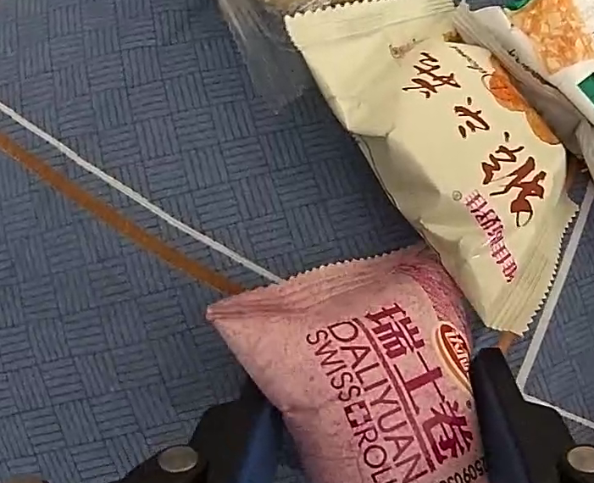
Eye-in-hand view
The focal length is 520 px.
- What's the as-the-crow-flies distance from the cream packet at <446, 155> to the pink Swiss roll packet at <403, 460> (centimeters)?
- Approx. 6.7 cm.
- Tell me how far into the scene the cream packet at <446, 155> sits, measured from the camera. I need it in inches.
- Approx. 4.5 in.
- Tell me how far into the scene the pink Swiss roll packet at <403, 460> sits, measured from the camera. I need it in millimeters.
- Approx. 91 mm.
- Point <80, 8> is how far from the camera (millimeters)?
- Approx. 136 mm.
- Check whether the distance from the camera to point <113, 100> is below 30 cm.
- Yep.
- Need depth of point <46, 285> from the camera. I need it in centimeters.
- Approx. 12.3 cm.
